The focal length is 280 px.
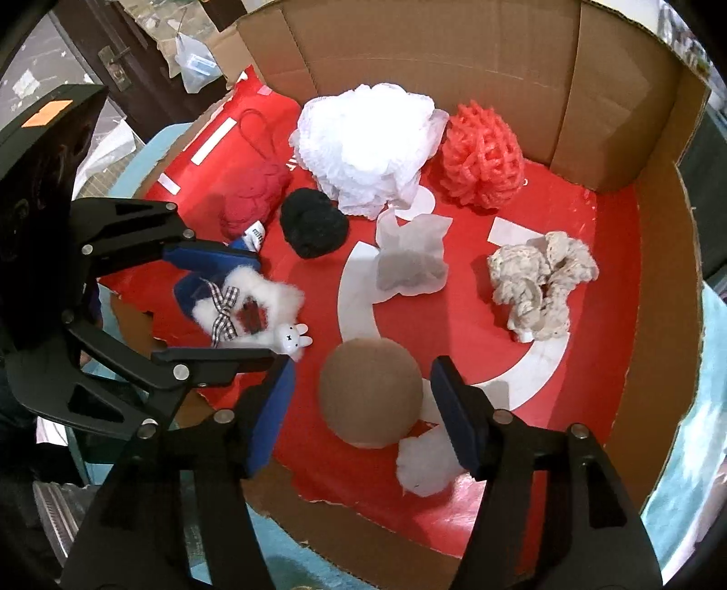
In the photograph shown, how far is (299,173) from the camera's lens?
0.716 feet

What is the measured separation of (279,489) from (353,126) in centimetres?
18.9

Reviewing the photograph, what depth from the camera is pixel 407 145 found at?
0.440 feet

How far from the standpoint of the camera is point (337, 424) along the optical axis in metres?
0.127

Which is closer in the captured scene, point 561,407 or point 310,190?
point 561,407

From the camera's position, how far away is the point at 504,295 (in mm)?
117

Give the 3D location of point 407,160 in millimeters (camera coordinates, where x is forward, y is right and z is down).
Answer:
(139, 25, -70)

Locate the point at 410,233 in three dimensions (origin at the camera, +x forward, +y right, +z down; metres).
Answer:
(0.148, 0.026, -0.030)

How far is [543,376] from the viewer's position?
11.9cm

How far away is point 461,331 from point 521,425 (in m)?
0.075

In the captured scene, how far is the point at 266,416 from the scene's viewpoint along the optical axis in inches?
3.15

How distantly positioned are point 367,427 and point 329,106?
17.4 cm

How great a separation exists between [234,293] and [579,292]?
0.655 feet

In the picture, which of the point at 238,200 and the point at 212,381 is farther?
the point at 238,200

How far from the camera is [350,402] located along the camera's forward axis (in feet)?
0.424

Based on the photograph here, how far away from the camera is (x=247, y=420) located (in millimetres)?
74

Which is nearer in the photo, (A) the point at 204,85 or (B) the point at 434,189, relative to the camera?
(B) the point at 434,189
